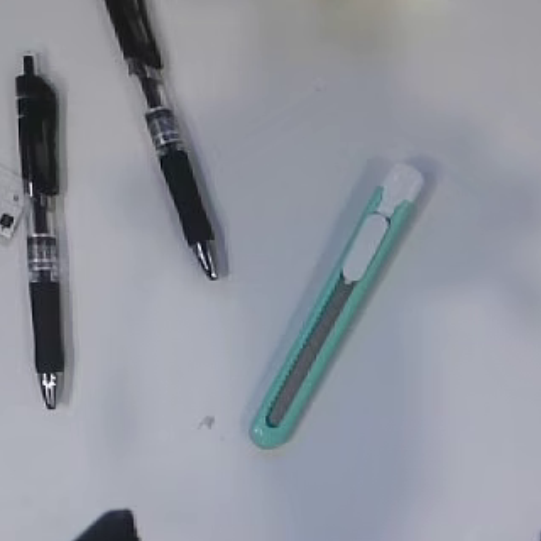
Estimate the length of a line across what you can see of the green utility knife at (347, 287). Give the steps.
Physical size ≈ 12.7 cm
Opposite edges: (264, 446), (412, 167)
Size in the image = √((412 − 264)² + (446 − 167)²) = 316 px
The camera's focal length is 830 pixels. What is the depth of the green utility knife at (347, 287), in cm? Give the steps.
Distance = focal length × physical size ÷ size in the image = 830 × 12.7 ÷ 316 = 33.4 cm
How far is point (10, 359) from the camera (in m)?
0.362
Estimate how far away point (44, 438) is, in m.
0.361
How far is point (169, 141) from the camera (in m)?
0.339
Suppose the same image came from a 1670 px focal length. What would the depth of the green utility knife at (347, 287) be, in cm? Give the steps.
Distance = focal length × physical size ÷ size in the image = 1670 × 12.7 ÷ 316 = 67.1 cm
